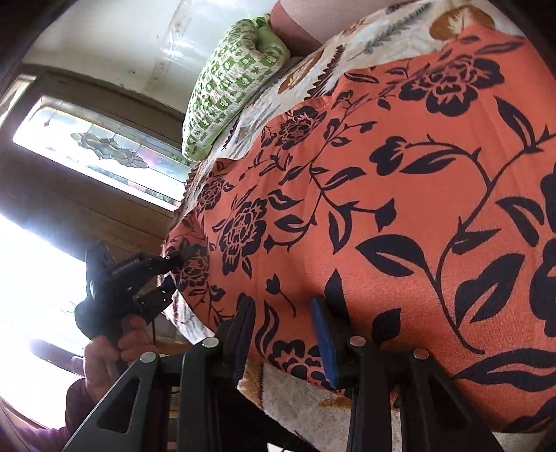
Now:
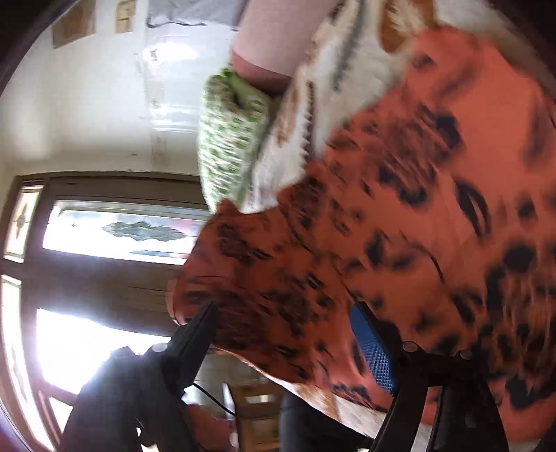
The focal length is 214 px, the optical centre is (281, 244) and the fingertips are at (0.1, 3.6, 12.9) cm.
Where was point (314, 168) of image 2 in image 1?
[316, 100]
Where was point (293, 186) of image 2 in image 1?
[284, 114]
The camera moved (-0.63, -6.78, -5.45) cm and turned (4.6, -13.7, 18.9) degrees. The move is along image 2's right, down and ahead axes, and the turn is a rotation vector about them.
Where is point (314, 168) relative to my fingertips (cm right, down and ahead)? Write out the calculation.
Match in image 1: (316, 100)
Lens distortion: too large to triangulate
Depth by eye: about 26.0 cm
Right of the camera: about 4.2 cm
Down from the camera: about -9.7 cm
Offset = (right, down, depth) - fingertips = (4.2, -9.7, 26.0) - (0.1, 3.6, 12.9) = (4.1, -13.3, 13.1) cm
If I closed now, would that point be between the fingertips? no
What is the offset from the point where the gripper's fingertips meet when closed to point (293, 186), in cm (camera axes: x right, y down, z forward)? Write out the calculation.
Match in image 1: (284, 114)
Lens distortion: too large to triangulate
Depth by eye: about 29.8 cm
Right of the camera: about 1.8 cm
Down from the camera: about -8.3 cm
Offset = (right, down, depth) - fingertips = (1.8, -8.3, 29.8) - (0.1, 3.6, 12.9) = (1.7, -11.9, 16.9) cm
If I closed now, would that point be between the fingertips? no
